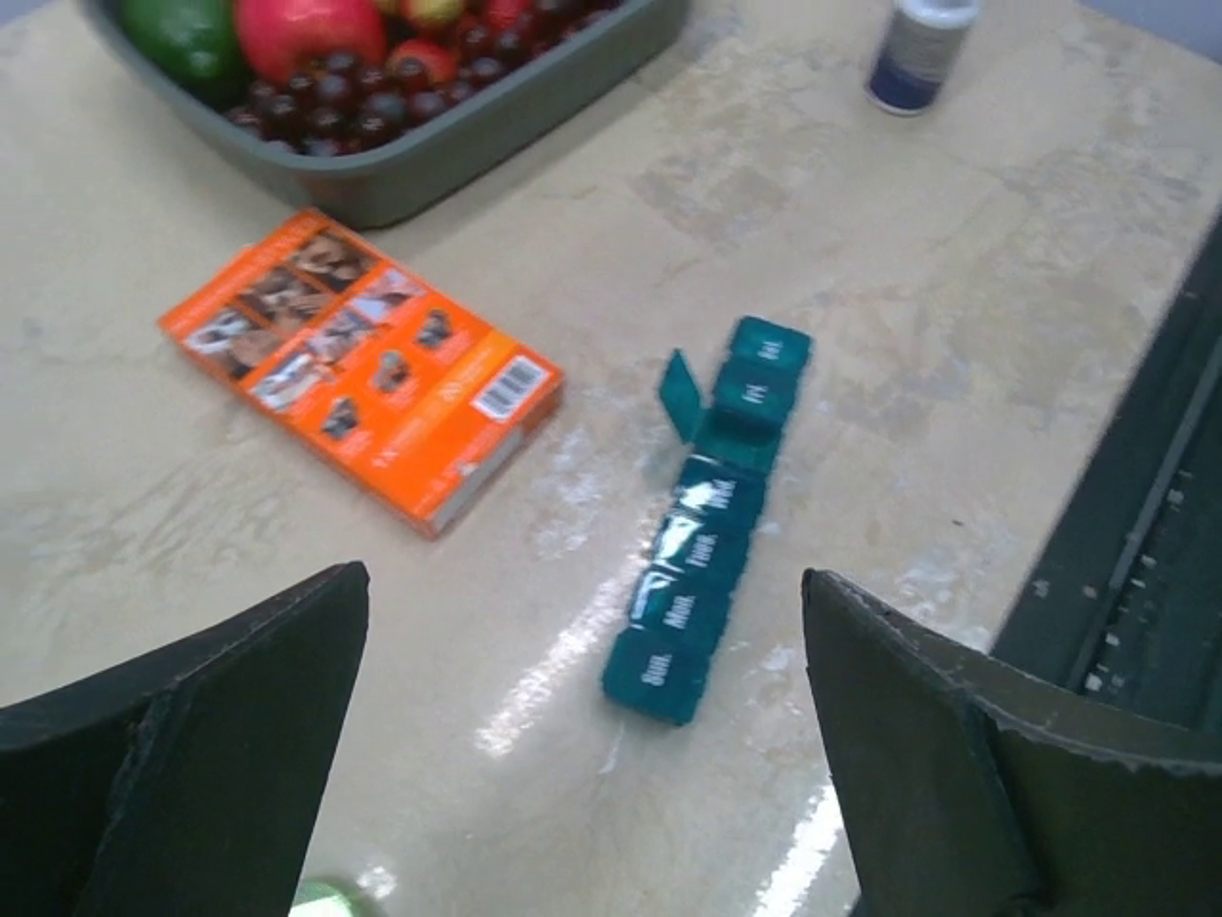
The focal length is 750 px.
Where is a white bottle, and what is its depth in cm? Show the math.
Position in the image: (940, 39)
Endpoints: (885, 38), (953, 62)
Size in pixels = √((953 - 885)² + (62 - 38)²) = 72 px
Physical size ≈ 4.5 cm
Distance from the camera = focal length × physical size / size in pixels = 750 × 4.5 / 72 = 46.9 cm
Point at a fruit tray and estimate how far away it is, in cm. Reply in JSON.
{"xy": [384, 186], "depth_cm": 38.3}
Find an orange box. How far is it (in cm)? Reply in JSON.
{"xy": [417, 396], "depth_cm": 34.3}
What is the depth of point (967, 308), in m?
0.418
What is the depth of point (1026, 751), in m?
0.068
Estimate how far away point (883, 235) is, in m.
0.441
